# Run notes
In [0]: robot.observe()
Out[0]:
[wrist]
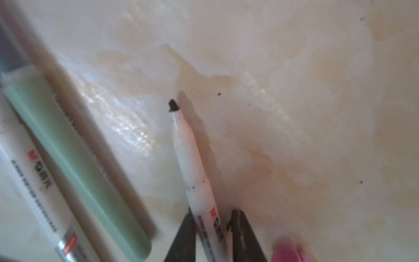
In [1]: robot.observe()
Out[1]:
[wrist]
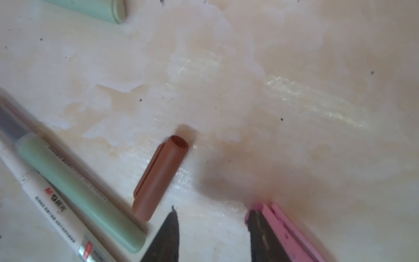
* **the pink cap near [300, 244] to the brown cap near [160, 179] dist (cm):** 7.4
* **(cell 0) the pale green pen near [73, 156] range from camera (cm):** 8.1
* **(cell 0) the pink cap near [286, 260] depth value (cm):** 10.3
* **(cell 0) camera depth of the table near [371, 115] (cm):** 8.3
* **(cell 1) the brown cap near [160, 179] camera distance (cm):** 11.1
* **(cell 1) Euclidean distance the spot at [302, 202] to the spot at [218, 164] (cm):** 4.4
